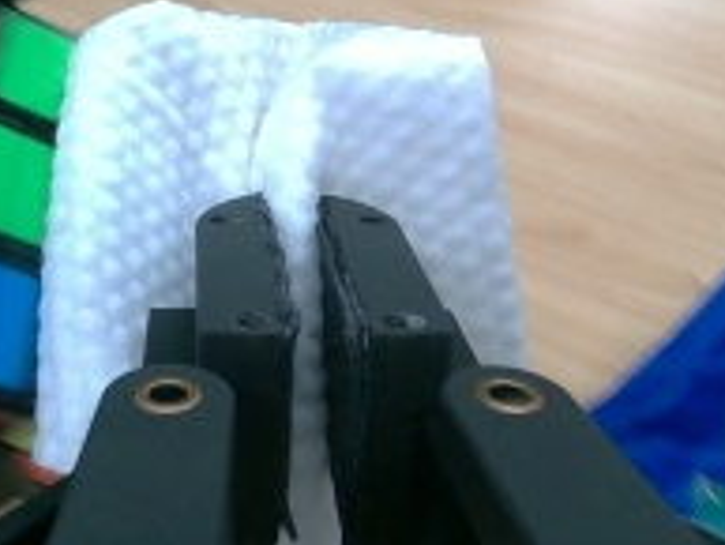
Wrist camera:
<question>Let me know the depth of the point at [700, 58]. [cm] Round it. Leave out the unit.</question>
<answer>39</answer>
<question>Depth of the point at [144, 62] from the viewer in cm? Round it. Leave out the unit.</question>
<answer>11</answer>
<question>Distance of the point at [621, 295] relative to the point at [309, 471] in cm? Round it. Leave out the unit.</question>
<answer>22</answer>
